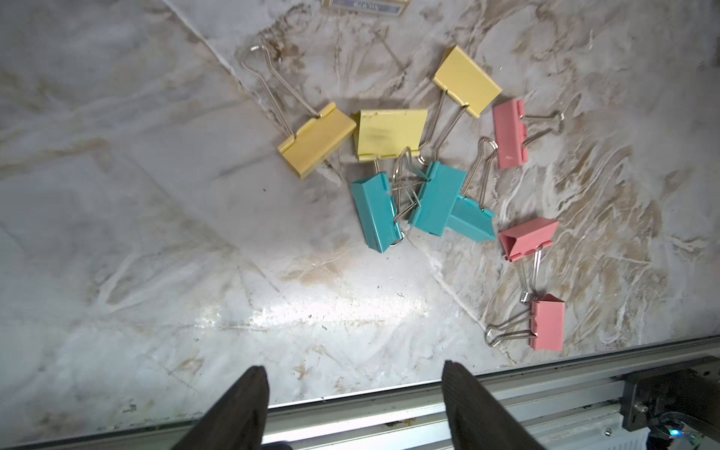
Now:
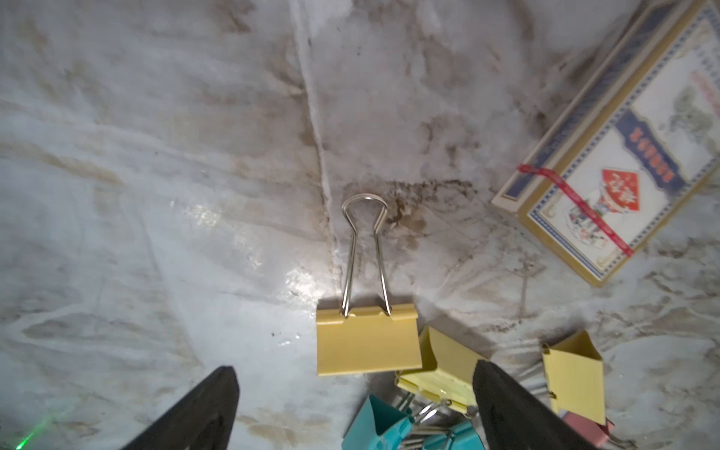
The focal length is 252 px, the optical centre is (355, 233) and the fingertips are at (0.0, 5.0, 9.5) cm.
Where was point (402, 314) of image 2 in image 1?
[326, 110]
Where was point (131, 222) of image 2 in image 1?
[127, 165]
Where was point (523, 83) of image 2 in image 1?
out of view
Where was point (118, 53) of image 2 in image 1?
[60, 57]
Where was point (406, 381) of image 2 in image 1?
[364, 154]
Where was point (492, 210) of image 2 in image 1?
[327, 11]
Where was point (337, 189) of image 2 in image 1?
[231, 59]
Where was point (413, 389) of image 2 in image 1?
[373, 157]
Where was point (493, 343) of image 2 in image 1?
[402, 99]
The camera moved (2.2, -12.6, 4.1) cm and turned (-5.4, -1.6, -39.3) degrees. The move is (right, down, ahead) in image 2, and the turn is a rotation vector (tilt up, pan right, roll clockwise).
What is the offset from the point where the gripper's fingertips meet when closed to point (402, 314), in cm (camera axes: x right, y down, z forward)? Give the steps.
In image 1: (326, 110)
Lens distortion: small
With the camera's turn undone = (326, 110) rotated by (5.4, 1.6, 39.3) degrees = (428, 93)
Parallax in y = 93 - 314 = -221 px
Pixels from centre = 93 - 233 = -140 px
Depth = (focal length * move down - pixels from centre * move ahead) / parallax = (252 * (-12.6) - (-140) * 4.1) / (-221) = (-3175.2 - (-574)) / (-221) = -2601.2 / (-221) = 11.8 cm
Right of the camera ≈ 2.2 cm
Down from the camera ≈ 3.5 cm
Offset = (right, down, depth) - fingertips = (2.2, 3.5, 11.8) - (0.0, 5.0, 9.5) = (2.2, -1.5, 2.3) cm
If I closed now, would that point be between the fingertips? no
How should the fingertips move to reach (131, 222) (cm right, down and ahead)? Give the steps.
In image 1: (127, 165)
Lens distortion: small
With the camera's turn undone = (127, 165) rotated by (5.4, 1.6, 39.3) degrees = (231, 9)
Parallax in y = 9 - 222 = -213 px
Pixels from centre = 9 - 233 = -224 px
Depth = (focal length * move down - pixels from centre * move ahead) / parallax = (252 * (-12.6) - (-224) * 4.1) / (-213) = (-3175.2 - (-918.4)) / (-213) = -2256.8 / (-213) = 10.6 cm
Right of the camera = (x - centre x) * depth / focal length = (131 - 355) * 10.6 / 252 = -9.4 cm
Down from the camera = (y - centre y) * depth / focal length = (222 - 233) * 10.6 / 252 = -0.5 cm
Offset = (right, down, depth) - fingertips = (-9.4, -0.5, 10.6) - (0.0, 5.0, 9.5) = (-9.4, -5.5, 1.1) cm
If I closed now, would that point be between the fingertips? no
